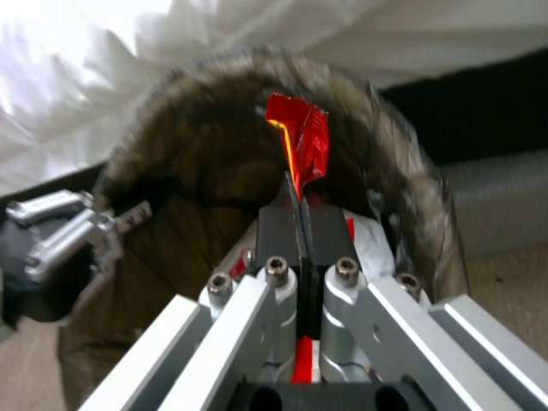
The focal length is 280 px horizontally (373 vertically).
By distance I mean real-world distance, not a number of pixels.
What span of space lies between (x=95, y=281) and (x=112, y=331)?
52 millimetres

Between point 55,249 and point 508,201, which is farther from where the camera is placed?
point 508,201

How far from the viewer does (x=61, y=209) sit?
0.682ft

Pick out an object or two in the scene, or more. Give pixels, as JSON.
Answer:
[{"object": "small red crumpled wrapper scrap", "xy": [302, 137]}]

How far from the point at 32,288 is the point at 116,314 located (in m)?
0.09

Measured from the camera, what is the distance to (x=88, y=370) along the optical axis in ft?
0.71

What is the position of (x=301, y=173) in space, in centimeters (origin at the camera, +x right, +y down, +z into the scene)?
(1.3, -1.1, 13.2)

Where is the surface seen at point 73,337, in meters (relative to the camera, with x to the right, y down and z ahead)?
(-0.158, 0.078, 0.216)

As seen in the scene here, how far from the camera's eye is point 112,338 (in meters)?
0.24

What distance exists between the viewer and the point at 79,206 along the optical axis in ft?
0.69

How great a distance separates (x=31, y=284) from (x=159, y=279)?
0.13 metres

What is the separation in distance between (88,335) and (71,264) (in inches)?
2.47

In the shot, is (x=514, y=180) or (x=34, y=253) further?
(x=514, y=180)

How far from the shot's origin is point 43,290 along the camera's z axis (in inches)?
6.78

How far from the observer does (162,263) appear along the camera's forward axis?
0.30m

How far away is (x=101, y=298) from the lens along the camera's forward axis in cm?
23.7

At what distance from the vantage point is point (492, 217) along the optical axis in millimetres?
288
